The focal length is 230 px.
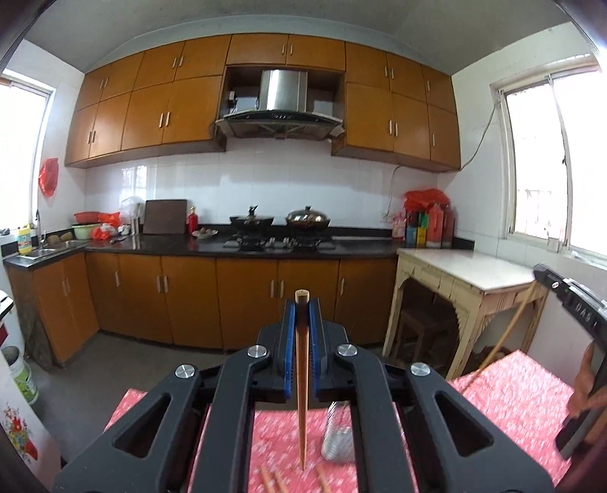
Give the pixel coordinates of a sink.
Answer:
(41, 252)

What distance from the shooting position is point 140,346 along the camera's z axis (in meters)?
1.304

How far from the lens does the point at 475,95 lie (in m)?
1.250

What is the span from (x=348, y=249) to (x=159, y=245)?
1.287 m

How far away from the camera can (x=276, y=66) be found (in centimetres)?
133.0

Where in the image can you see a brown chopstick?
(302, 398)

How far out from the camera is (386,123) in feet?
4.856

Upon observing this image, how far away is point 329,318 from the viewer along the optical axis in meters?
1.488

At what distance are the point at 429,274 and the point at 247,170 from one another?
1.499 metres

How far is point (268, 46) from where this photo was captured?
4.128 feet

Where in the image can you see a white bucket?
(21,375)

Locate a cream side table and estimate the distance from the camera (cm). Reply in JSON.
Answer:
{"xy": [466, 265], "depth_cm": 100.9}

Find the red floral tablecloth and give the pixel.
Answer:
(511, 394)

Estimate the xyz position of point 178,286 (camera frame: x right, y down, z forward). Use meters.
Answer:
(-0.782, 0.253, 1.309)

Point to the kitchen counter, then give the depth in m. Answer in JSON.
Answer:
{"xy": [205, 246], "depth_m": 1.389}

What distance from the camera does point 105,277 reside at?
1.223 m

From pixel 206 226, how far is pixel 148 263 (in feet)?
2.104

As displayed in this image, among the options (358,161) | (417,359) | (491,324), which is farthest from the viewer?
(358,161)

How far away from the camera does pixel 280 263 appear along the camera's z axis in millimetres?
1367

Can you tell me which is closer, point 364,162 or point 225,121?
point 225,121

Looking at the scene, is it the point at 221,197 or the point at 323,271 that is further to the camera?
the point at 221,197

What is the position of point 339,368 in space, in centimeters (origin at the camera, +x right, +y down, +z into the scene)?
(1.2, 4.2, 7.2)

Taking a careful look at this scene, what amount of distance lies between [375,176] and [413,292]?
1043 mm
